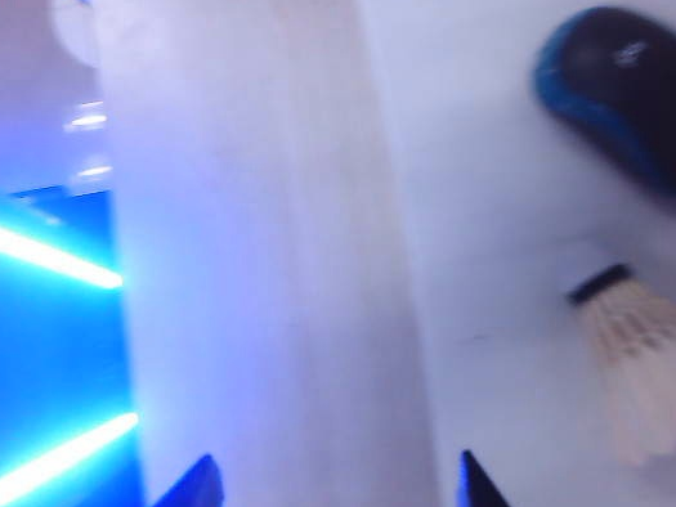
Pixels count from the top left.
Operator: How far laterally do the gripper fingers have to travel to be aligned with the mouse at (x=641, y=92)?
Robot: 0.104 m to the right to line up with the mouse at (x=641, y=92).
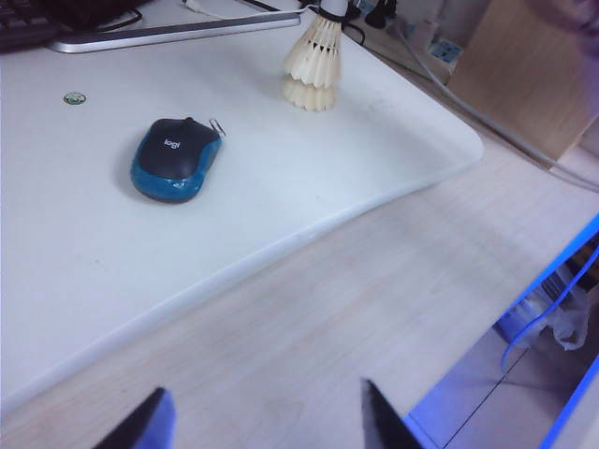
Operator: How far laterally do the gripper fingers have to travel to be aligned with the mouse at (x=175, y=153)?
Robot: 0.094 m to the left to line up with the mouse at (x=175, y=153).
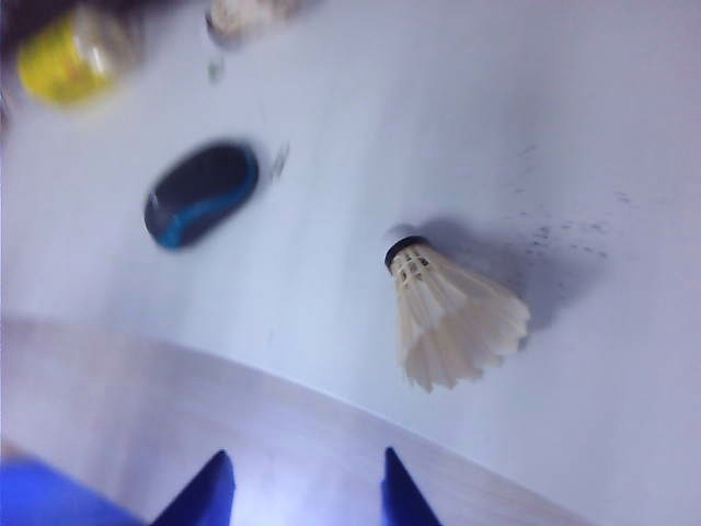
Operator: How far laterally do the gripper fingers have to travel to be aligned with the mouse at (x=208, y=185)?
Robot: 0.099 m to the left to line up with the mouse at (x=208, y=185).
